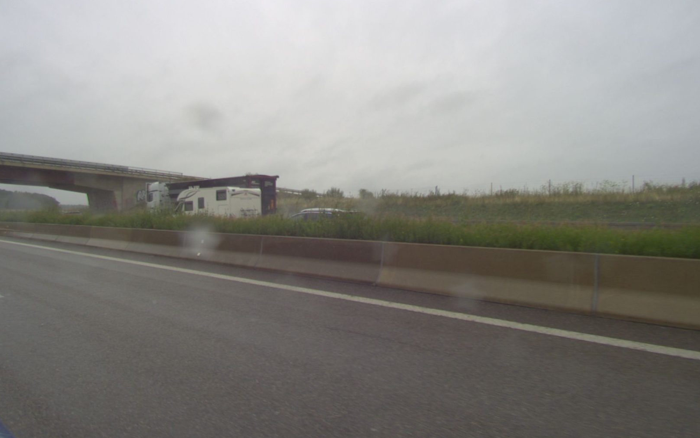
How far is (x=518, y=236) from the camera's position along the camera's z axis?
7578 millimetres

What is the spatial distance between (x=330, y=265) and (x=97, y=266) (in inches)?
293

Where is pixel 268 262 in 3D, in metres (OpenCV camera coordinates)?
(-1.94, 1.00, 10.22)

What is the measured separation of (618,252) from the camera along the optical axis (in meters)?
6.31

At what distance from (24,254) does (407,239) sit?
15336 mm

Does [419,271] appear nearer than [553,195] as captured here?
Yes

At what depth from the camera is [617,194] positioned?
2754cm

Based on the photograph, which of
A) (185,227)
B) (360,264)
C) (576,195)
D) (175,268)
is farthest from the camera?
(576,195)

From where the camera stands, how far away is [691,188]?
86.5 feet

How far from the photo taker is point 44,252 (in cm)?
1686

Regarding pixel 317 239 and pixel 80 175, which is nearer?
pixel 317 239

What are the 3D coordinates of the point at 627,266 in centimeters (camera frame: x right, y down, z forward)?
(363, 60, 593)

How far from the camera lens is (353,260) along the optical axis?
8763 mm

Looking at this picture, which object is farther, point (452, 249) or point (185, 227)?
point (185, 227)

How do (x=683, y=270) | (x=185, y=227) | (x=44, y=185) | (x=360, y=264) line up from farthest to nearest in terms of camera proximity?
(x=44, y=185), (x=185, y=227), (x=360, y=264), (x=683, y=270)

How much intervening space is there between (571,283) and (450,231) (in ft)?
7.22

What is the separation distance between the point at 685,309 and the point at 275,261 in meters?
7.38

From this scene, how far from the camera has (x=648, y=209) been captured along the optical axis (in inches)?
967

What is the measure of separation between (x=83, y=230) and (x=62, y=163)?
166ft

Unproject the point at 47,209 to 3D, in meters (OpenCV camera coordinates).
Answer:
(-17.64, -0.51, 24.29)

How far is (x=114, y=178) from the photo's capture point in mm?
63756

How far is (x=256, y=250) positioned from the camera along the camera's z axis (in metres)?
10.6

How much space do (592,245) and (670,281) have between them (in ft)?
3.29
